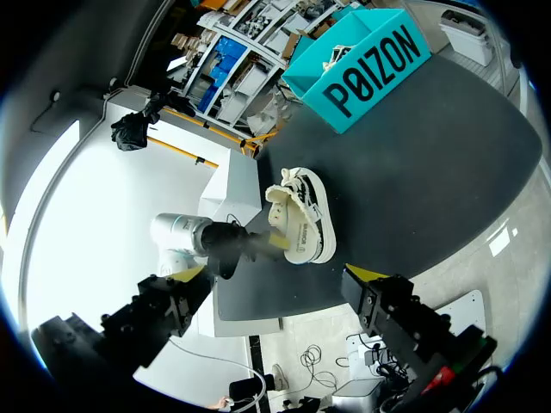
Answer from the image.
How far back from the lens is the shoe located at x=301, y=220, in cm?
36.1 cm

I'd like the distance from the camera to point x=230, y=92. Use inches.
78.8 in

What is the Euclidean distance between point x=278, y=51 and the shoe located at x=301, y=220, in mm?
2168 mm

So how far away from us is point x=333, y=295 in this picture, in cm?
32.2 cm

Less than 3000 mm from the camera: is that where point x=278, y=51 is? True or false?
true

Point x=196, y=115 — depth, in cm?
212.2 cm

